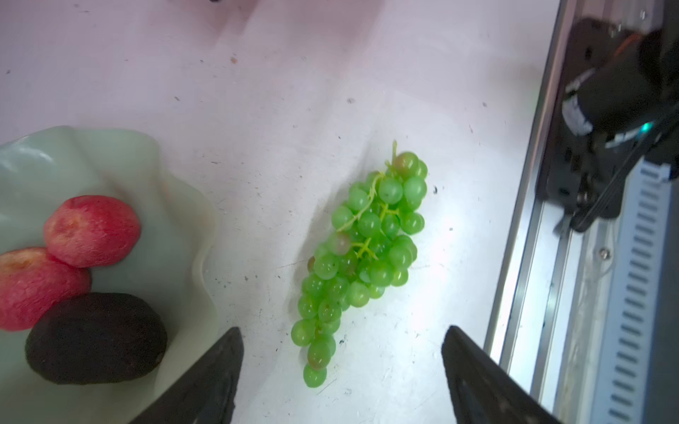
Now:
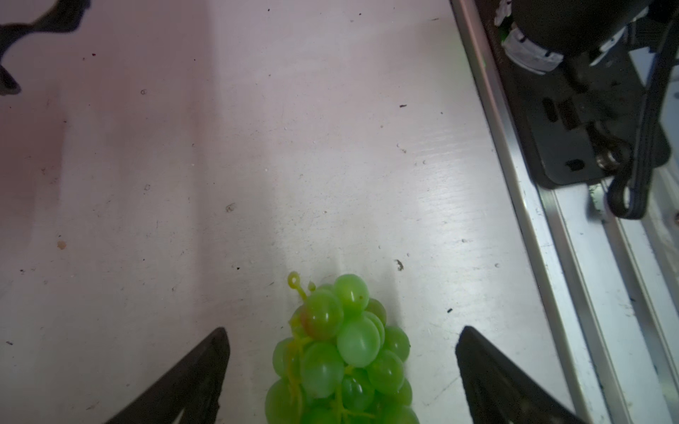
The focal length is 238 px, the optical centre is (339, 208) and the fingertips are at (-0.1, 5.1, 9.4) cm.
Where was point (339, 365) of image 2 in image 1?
[401, 194]
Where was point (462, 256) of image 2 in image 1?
[474, 206]
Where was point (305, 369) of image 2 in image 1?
[383, 185]
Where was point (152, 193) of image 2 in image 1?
[305, 63]
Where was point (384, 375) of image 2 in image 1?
[411, 224]
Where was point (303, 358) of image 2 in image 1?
[384, 182]
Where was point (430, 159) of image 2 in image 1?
[484, 144]
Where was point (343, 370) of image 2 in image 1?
[401, 198]
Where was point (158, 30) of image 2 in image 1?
out of view
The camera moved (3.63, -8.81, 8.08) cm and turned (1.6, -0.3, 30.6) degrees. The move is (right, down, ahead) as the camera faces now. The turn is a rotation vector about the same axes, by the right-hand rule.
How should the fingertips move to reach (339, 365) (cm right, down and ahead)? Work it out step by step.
Match in image 1: (401, 194)
Lens distortion: small
Corrected for the turn = (401, 194) rotated by (-1.6, 0.3, -30.6) degrees = (388, 170)
Shift in y = 170 - 365 = -195 px
Pixels from centre = 170 - 208 = -38 px
Depth = (focal length × move down - pixels from centre × move ahead) / shift = (238 × (-8.81) - (-38) × 8.08) / (-195) = (-2096.78 - (-307.04)) / (-195) = -1789.74 / (-195) = 9.2 cm
Right of the camera ≈ 0.0 cm
Down from the camera ≈ 5.7 cm
From the fingertips = (right, down, depth) - fingertips = (0.0, 5.7, 9.2) - (-0.1, 5.1, 9.4) = (0.1, 0.6, -0.2) cm
Between the fingers? yes
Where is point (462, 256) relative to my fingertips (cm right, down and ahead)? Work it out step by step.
Match in image 1: (474, 206)
Lens distortion: small
Corrected for the turn = (474, 206) rotated by (-1.6, 0.3, -30.6) degrees = (457, 144)
Shift in y = 144 - 256 = -112 px
Pixels from centre = 144 - 208 = -64 px
Depth = (focal length × move down - pixels from centre × move ahead) / shift = (238 × (-8.81) - (-64) × 8.08) / (-112) = (-2096.78 - (-517.12)) / (-112) = -1579.66 / (-112) = 14.1 cm
Right of the camera = (x - centre x) × depth / focal length = (462 - 339) × 14.1 / 238 = 7.3 cm
Down from the camera = (y - centre y) × depth / focal length = (256 - 208) × 14.1 / 238 = 2.8 cm
From the fingertips = (right, down, depth) - fingertips = (7.3, 2.8, 14.1) - (-0.1, 5.1, 9.4) = (7.4, -2.3, 4.7) cm
Between the fingers? no
